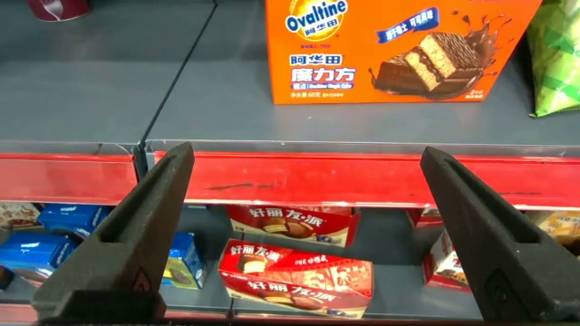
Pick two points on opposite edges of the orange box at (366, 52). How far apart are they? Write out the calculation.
Real size: about 17.6 cm
Edge pixels: (268, 52), (511, 52)
Size in the image = 511 - 268 = 243 px
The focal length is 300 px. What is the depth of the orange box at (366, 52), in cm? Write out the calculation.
Depth = focal length * real size / size in the image = 300 * 17.6 / 243 = 21.7 cm
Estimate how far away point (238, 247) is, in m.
0.50
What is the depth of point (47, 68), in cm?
30.2
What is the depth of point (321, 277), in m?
0.47
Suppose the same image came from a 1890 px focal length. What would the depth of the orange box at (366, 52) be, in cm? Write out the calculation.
Depth = focal length * real size / size in the image = 1890 * 17.6 / 243 = 136.9 cm
